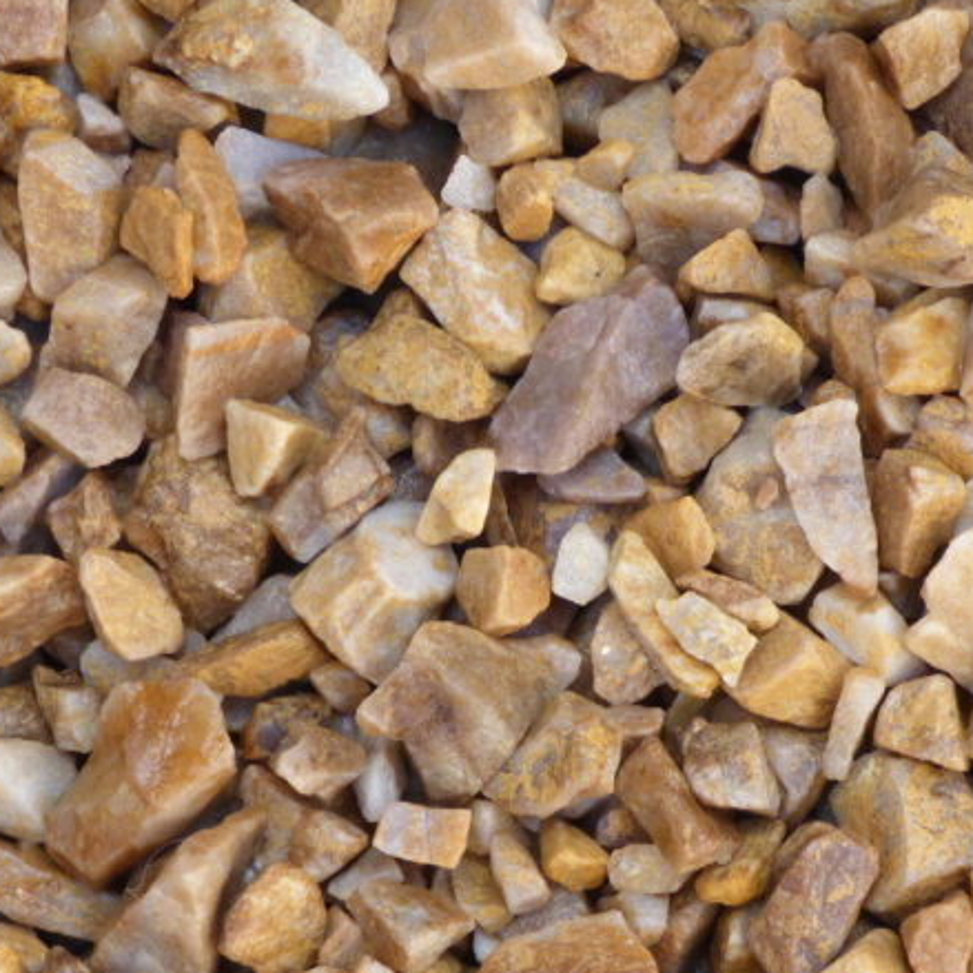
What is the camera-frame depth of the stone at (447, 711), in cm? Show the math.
Edge pixels: (539, 648), (429, 797)
Physical size across the line of sight: about 3.0 cm
Size in the image = sqrt((539 - 429)^2 + (797 - 648)^2) = 185 px
Focal length: about 3750 px
Distance = focal length * physical size / size in the image = 3750 * 3.0 / 185 = 60.8 cm
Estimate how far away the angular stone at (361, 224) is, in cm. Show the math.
Edge pixels: (267, 201), (438, 202)
Physical size across the line of sight: about 3.3 cm
Size in the image = sqrt((438 - 267)^2 + (202 - 201)^2) = 171 px
Distance = focal length * physical size / size in the image = 3750 * 3.3 / 171 = 72.4 cm
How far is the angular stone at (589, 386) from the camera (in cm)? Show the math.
Edge pixels: (496, 457), (677, 297)
Physical size across the line of sight: about 3.9 cm
Size in the image = sqrt((677 - 496)^2 + (457 - 297)^2) = 242 px
Distance = focal length * physical size / size in the image = 3750 * 3.9 / 242 = 60.4 cm
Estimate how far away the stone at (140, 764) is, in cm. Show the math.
Edge pixels: (196, 676), (95, 886)
Physical size across the line of sight: about 4.4 cm
Size in the image = sqrt((196 - 95)^2 + (886 - 676)^2) = 233 px
Distance = focal length * physical size / size in the image = 3750 * 4.4 / 233 = 70.8 cm
